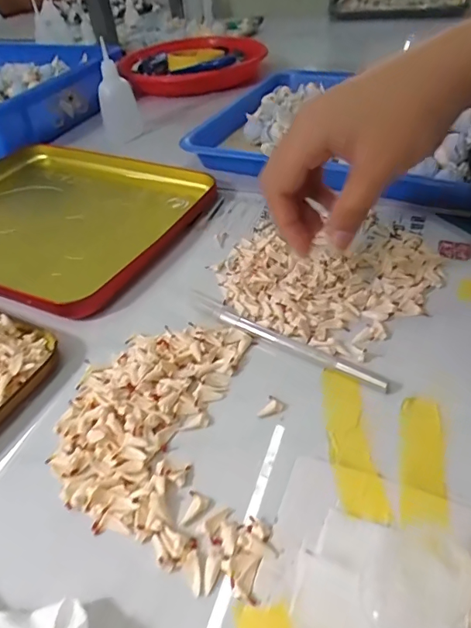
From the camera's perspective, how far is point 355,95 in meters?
0.229

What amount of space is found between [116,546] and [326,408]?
0.121 m

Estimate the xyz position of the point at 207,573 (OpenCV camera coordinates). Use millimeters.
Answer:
(-12, 106, 184)

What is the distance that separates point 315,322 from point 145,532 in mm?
153

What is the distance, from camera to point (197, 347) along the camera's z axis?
0.267 metres

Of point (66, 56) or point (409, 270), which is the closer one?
point (409, 270)

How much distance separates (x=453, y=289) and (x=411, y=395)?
9.7cm

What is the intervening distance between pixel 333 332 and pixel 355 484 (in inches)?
3.91

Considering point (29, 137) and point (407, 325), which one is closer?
point (407, 325)

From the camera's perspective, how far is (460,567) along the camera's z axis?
0.575 ft

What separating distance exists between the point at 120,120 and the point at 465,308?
0.436 metres

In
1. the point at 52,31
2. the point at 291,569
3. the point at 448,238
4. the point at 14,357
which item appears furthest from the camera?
the point at 52,31

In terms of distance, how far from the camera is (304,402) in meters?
0.243

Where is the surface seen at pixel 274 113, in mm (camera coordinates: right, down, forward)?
(43, -219, 493)

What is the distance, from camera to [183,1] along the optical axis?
0.941 meters

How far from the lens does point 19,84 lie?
580mm

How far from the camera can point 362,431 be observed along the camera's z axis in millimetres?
227

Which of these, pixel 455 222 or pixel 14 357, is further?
pixel 455 222

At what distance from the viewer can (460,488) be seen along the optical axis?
20.3 centimetres

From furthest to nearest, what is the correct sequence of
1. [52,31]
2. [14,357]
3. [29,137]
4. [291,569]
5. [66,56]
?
[52,31] → [66,56] → [29,137] → [14,357] → [291,569]

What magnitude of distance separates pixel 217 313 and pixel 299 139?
11.5 centimetres

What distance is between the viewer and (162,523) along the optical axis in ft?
0.652

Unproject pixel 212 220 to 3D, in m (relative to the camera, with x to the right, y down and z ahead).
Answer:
(-0.020, -0.081, 0.391)
